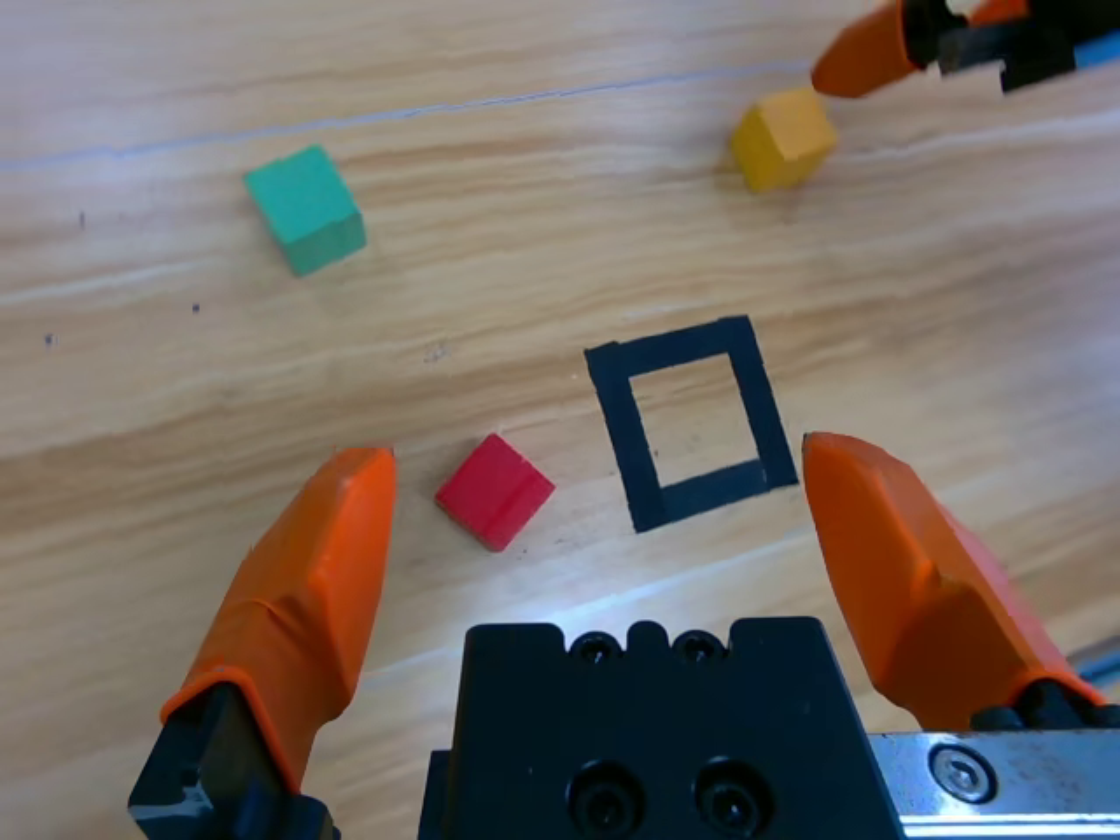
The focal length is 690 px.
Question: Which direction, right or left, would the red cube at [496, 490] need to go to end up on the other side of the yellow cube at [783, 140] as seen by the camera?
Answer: right

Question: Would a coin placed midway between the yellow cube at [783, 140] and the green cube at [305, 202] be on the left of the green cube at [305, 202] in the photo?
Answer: no

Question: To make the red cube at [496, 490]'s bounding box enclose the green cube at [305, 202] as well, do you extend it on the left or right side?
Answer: left

